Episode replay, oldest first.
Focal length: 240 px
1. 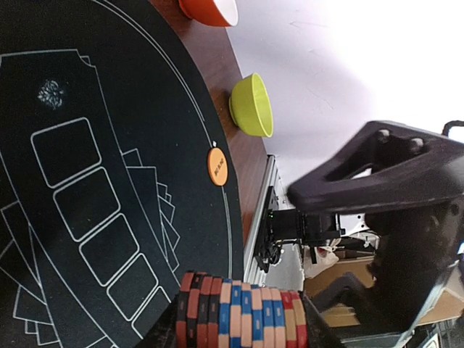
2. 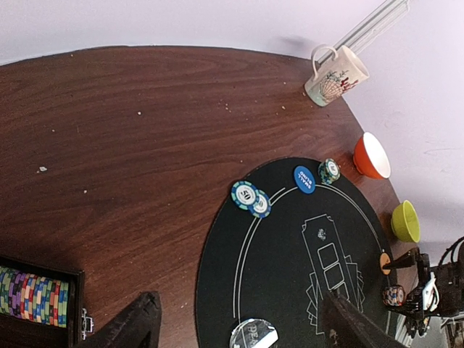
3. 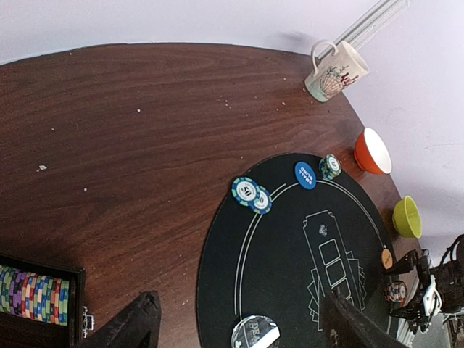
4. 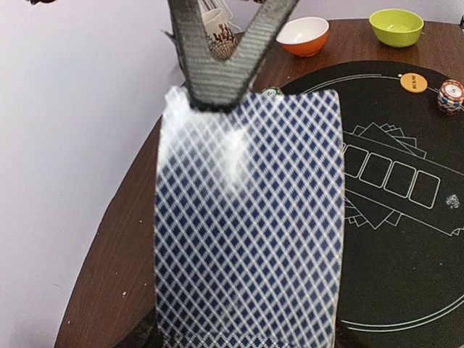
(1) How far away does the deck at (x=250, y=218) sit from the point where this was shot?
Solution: 2.7 inches
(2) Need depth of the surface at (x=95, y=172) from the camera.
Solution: 18.7 inches
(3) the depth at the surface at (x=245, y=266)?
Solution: 2.7 inches
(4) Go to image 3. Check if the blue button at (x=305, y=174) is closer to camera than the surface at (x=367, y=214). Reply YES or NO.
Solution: YES
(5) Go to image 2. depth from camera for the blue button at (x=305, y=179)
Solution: 15.5 inches
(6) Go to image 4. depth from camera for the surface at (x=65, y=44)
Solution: 14.2 inches
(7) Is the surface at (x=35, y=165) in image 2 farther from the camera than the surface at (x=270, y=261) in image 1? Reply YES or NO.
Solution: NO
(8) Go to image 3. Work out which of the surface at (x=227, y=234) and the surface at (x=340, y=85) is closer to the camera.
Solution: the surface at (x=227, y=234)
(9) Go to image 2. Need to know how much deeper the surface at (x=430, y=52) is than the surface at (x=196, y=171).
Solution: 6.8 inches
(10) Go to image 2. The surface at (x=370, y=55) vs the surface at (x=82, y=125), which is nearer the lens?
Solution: the surface at (x=82, y=125)
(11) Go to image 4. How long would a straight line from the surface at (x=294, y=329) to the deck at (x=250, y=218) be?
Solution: 1.4 inches
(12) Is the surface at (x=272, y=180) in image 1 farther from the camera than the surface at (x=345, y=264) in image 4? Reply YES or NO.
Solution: YES
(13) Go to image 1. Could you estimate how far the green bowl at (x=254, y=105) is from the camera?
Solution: 13.7 inches
